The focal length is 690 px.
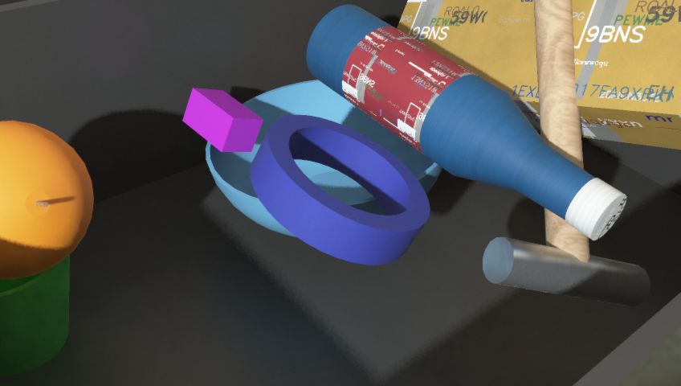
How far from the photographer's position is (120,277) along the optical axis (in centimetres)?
48.1

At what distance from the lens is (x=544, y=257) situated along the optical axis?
388 millimetres

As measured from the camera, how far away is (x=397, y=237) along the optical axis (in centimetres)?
35.2

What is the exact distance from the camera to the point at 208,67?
0.55 meters

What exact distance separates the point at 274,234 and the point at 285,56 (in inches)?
6.40

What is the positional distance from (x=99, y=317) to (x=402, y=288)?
0.685 ft

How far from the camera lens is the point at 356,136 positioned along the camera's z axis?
0.42 meters

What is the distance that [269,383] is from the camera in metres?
0.42

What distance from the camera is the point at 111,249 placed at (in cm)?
50.2

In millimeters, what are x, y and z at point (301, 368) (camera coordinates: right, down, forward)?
(-25, 110, 432)

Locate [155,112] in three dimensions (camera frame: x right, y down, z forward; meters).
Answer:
(-0.144, -0.062, 0.534)

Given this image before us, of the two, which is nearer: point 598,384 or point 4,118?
point 598,384

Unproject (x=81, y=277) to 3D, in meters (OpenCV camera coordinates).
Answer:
(-0.180, 0.059, 0.478)

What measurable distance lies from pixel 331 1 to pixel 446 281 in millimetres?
262

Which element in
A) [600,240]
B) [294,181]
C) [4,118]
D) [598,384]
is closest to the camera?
[598,384]

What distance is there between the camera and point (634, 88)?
0.41 meters

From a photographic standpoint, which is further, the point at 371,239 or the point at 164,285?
the point at 164,285

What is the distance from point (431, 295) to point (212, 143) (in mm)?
189

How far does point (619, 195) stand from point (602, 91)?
0.300 ft

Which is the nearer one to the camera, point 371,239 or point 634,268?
point 371,239

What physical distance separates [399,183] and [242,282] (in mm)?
150

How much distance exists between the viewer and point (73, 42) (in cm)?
46.1

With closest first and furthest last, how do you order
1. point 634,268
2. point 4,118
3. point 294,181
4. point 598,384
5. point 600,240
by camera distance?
point 598,384
point 294,181
point 634,268
point 4,118
point 600,240
